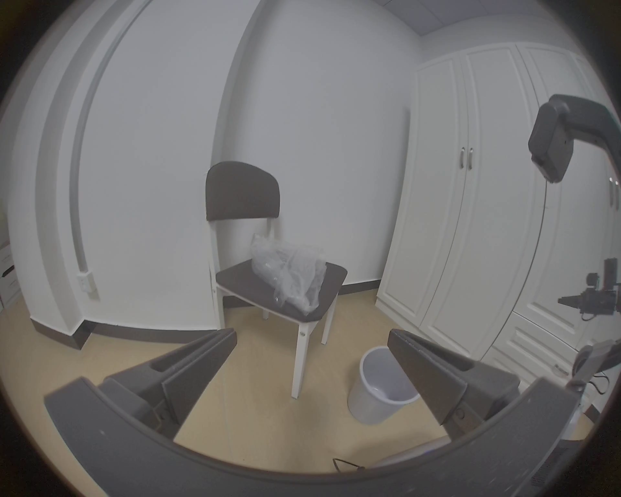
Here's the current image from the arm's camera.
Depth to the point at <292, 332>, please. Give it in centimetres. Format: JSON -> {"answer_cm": 86.3}
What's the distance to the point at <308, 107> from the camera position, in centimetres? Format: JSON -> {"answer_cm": 77.1}
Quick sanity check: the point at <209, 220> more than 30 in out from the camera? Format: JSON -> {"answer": false}
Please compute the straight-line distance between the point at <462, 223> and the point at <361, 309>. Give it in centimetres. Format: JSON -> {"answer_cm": 84.8}
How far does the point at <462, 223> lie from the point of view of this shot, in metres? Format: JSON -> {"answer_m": 0.629}
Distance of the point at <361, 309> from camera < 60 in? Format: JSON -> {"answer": true}
